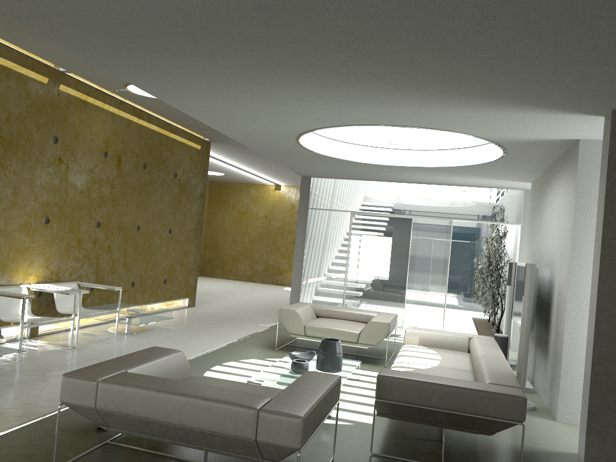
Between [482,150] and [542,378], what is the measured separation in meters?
2.85

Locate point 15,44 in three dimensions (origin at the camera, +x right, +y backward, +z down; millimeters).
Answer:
(-3141, -5726, -2005)

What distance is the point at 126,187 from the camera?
8.12m

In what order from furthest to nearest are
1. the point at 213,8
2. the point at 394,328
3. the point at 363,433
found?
the point at 394,328 → the point at 363,433 → the point at 213,8

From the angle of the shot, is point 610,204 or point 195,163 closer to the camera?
point 610,204

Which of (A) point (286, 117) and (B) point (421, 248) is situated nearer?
(A) point (286, 117)

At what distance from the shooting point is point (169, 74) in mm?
4260

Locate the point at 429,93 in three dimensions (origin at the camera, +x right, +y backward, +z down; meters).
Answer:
(0.94, -4.12, -1.06)

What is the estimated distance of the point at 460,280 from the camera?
1502 centimetres

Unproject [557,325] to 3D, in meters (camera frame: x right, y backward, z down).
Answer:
(2.53, -5.41, 0.96)

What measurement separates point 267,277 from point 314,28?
14.8 meters

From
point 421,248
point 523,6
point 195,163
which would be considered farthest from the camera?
point 195,163

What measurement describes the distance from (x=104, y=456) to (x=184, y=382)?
0.81 meters

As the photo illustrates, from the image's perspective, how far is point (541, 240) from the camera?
6.82m

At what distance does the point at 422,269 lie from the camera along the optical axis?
30.4 ft

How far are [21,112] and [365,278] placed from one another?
593 centimetres

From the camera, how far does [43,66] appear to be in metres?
6.31

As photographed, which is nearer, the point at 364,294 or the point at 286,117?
the point at 286,117

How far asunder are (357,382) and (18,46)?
5190 mm

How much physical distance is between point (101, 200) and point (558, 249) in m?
5.94

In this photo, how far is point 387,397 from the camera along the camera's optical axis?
3802 mm

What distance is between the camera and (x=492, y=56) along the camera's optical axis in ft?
10.7

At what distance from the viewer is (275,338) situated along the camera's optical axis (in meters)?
8.00
